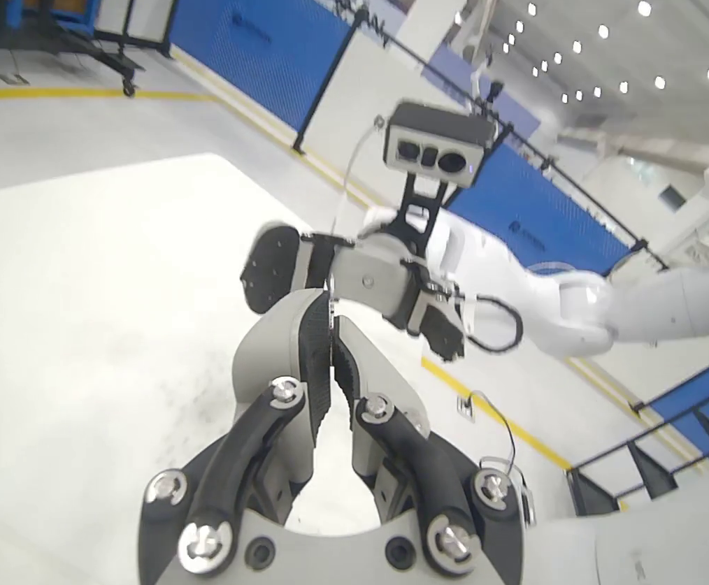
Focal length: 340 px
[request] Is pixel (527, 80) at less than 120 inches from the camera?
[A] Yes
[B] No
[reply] B
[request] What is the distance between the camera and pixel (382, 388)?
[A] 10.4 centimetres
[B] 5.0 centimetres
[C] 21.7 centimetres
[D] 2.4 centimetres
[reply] A
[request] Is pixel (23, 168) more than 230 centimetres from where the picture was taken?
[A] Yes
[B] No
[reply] B
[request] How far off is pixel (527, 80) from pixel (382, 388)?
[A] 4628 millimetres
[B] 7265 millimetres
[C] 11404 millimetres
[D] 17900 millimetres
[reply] B
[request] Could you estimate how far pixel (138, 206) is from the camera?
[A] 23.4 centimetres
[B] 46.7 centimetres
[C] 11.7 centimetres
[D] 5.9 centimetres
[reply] B
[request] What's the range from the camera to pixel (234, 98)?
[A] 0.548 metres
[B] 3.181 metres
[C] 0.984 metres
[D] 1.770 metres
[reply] B
